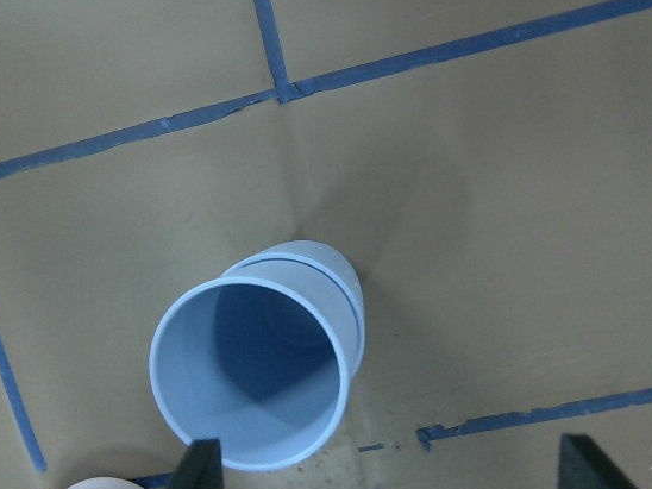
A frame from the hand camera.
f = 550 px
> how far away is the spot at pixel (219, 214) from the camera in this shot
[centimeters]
approximately 35.8 centimeters
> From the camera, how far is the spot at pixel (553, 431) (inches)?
approximately 13.9 inches
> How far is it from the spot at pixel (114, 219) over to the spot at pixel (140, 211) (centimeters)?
approximately 1.9 centimeters
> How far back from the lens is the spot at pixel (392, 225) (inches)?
approximately 13.5 inches
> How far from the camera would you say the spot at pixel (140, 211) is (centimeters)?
approximately 36.5 centimeters
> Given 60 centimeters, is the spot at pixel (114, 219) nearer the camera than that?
yes
